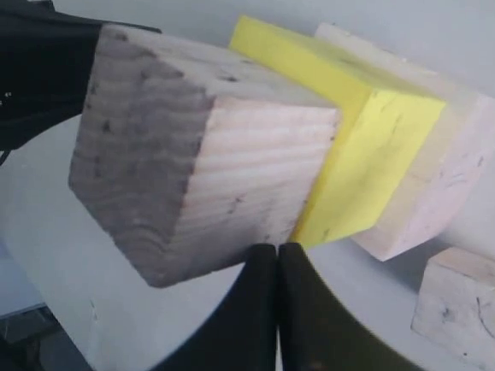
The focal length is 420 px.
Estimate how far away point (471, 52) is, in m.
0.23
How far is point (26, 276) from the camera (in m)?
0.66
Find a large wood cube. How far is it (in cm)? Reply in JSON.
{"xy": [202, 148], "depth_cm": 8.7}
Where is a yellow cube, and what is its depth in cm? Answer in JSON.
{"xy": [390, 114], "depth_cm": 12.9}
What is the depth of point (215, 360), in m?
0.07
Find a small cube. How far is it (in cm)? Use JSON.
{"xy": [470, 296], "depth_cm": 19.4}
